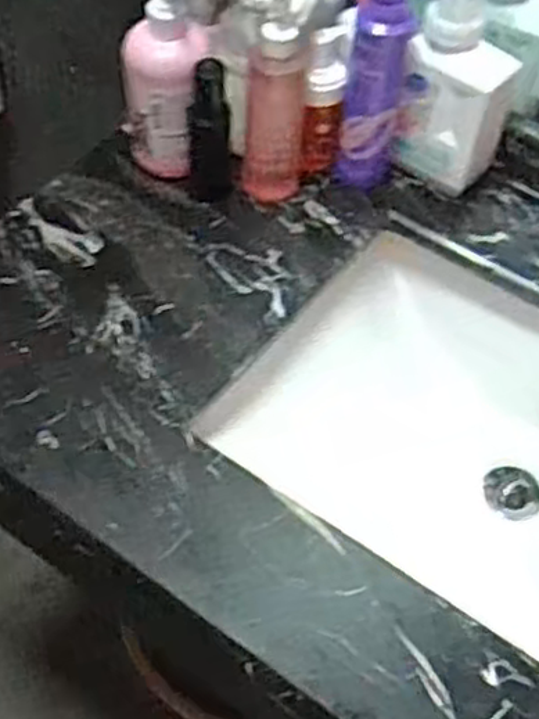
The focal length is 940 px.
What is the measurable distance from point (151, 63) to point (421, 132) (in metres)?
0.234

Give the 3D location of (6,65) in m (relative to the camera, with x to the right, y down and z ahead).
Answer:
(-0.329, -0.366, 1.180)

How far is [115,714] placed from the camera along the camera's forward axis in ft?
4.115

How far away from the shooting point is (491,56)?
78.0 cm

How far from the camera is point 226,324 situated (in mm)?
766

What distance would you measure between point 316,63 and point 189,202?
16.0 centimetres

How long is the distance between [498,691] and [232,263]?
40.3 centimetres

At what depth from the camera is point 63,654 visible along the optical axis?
1.287 m

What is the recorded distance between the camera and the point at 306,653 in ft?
1.966

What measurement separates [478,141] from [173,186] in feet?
0.867

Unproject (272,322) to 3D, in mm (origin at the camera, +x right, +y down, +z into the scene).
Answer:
(2, -30, 772)

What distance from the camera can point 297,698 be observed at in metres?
0.596

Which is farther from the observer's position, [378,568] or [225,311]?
[225,311]

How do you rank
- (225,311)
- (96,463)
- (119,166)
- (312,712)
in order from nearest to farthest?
(312,712)
(96,463)
(225,311)
(119,166)

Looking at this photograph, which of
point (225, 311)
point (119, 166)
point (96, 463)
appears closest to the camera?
point (96, 463)

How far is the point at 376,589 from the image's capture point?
2.065ft

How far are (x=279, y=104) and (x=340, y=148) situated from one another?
8.0 centimetres

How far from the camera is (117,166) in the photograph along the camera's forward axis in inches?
33.81

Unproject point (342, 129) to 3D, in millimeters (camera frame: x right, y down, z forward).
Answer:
(63, -198, 830)

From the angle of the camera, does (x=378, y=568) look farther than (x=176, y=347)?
No

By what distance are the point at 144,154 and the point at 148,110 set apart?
0.048 metres

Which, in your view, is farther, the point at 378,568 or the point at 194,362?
the point at 194,362

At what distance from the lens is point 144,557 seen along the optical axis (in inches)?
24.96
